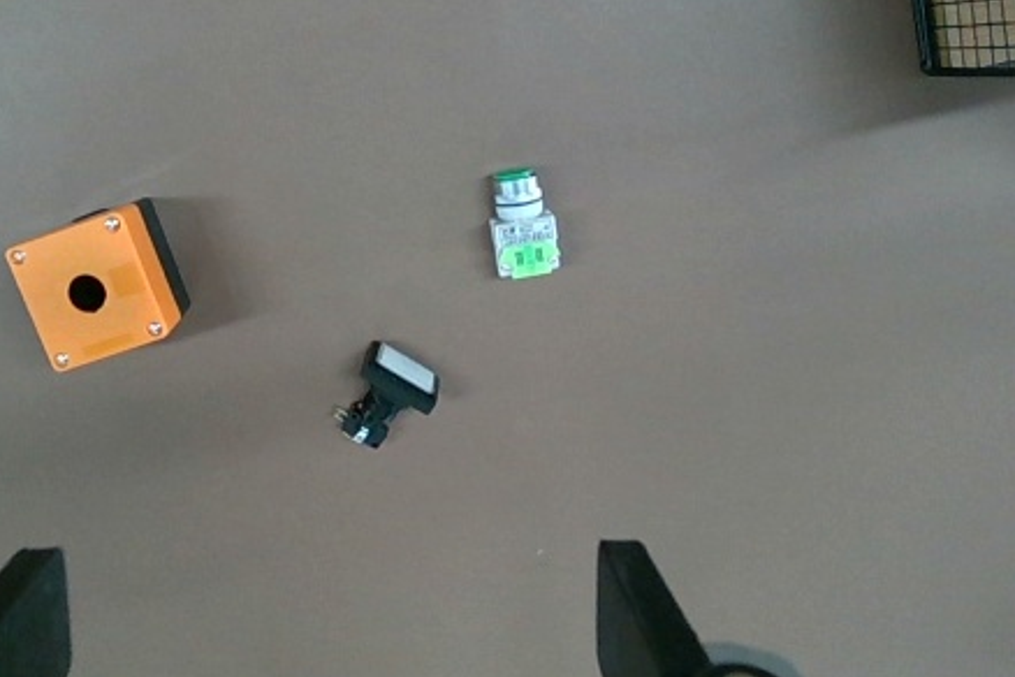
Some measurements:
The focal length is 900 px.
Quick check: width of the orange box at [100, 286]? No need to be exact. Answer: Around 3 in.
